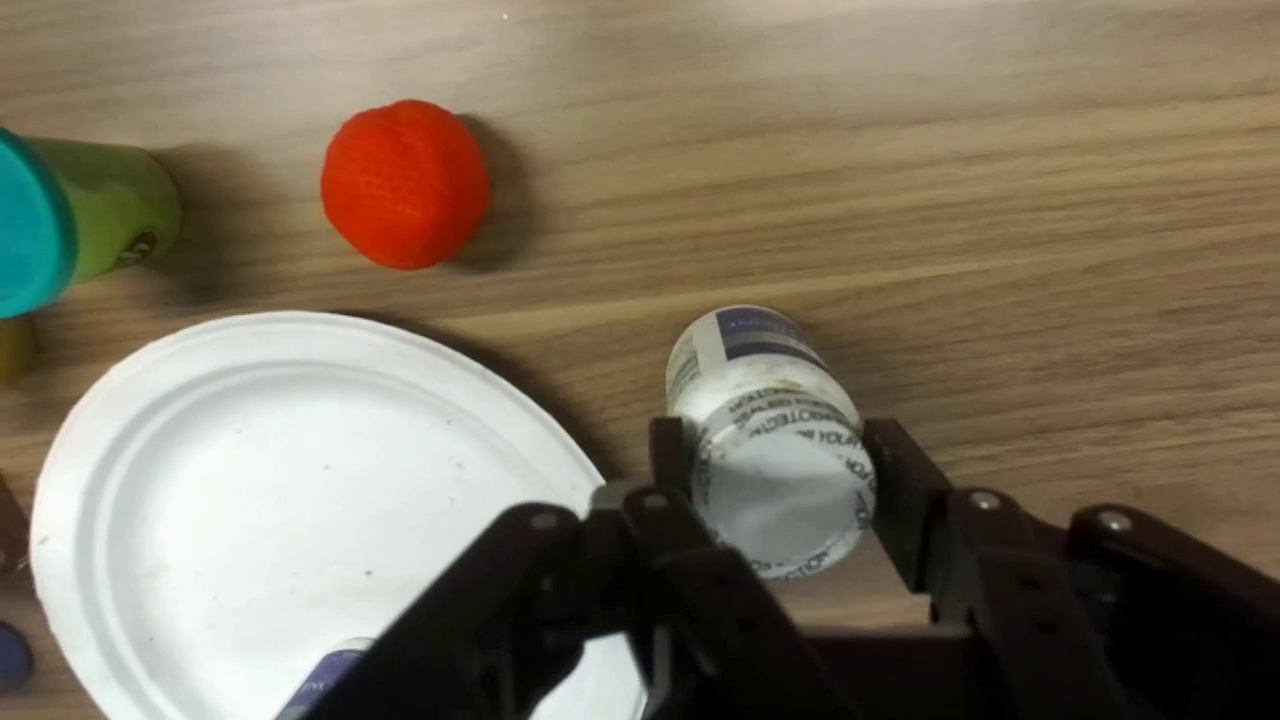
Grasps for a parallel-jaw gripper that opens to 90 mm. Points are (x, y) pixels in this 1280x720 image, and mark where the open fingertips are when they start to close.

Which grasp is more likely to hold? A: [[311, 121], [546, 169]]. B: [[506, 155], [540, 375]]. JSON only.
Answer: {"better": "A", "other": "slips"}

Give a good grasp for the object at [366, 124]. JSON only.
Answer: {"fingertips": [[402, 62], [440, 295]]}

